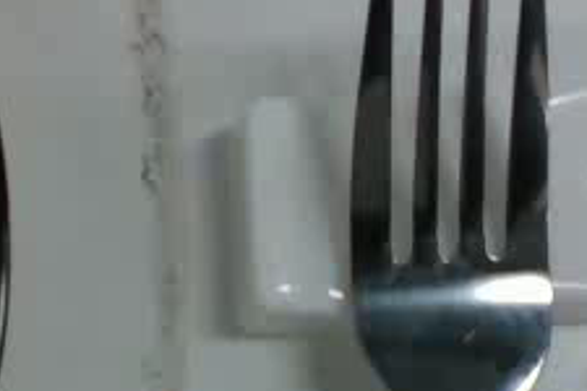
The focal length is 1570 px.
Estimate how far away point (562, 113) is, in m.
0.23
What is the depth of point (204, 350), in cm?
23.5
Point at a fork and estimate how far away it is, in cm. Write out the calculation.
Pixel: (450, 324)
Edges: (368, 357), (546, 353)
Apparent size = sqrt((546 - 368)^2 + (357 - 353)^2) = 178 px
Physical size ≈ 2.5 cm
Distance from the camera = focal length * physical size / apparent size = 1570 * 2.5 / 178 = 22.1 cm
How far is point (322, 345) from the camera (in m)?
0.24
